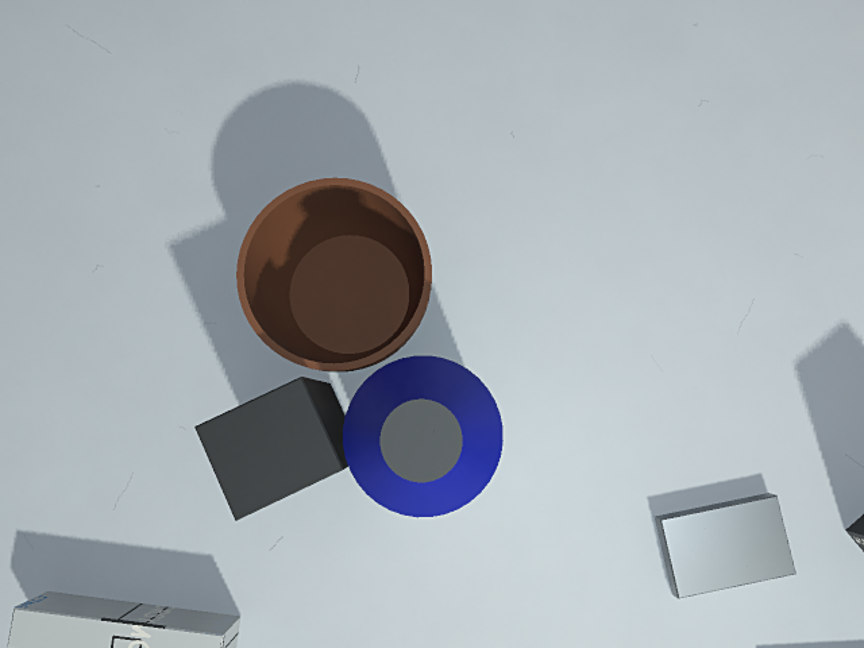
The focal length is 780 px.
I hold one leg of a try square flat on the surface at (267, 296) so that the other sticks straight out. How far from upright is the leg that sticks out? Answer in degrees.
81
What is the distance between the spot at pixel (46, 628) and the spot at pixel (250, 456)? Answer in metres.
0.16
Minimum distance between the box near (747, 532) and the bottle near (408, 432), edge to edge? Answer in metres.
0.11
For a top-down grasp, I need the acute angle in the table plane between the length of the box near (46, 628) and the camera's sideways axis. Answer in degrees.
7
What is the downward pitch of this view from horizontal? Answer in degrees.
84
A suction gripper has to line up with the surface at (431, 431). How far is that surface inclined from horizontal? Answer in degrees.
0
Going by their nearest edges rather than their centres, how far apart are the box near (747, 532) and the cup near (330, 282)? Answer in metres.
0.17
